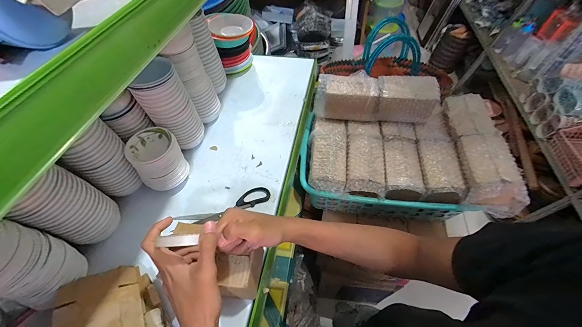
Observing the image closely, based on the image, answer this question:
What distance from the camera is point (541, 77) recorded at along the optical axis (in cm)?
138.0

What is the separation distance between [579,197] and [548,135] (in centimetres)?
32.8

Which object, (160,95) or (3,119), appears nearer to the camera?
(3,119)

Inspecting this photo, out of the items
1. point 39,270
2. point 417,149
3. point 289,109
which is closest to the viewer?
point 39,270

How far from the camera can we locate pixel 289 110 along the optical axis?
26.53 inches

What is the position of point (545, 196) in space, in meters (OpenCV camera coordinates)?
(1.413, 0.182, 1.383)

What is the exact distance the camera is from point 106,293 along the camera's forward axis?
367 mm

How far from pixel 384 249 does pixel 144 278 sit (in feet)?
1.279

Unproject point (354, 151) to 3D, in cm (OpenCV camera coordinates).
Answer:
(15.4, -2.8, 60.4)

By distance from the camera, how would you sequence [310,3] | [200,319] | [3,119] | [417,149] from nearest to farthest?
1. [3,119]
2. [200,319]
3. [417,149]
4. [310,3]

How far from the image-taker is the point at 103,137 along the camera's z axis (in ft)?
1.406

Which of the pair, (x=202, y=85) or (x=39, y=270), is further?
(x=202, y=85)

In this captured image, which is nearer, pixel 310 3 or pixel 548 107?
pixel 548 107

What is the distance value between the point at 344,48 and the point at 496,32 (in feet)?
5.936

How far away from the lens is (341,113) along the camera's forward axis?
67.4 cm

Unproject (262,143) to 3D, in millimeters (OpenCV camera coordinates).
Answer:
(-69, -48, 605)

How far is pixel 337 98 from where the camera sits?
636 millimetres

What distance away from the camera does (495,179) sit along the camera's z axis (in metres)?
0.495

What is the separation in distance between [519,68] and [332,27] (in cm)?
130.8

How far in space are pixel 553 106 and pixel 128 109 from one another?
6.086 feet

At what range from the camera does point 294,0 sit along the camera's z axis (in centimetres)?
200.5

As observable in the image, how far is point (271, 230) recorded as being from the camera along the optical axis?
0.329m

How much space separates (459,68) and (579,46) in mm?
1078
